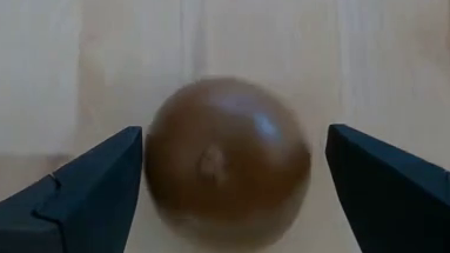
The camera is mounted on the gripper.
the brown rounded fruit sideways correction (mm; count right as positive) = -5
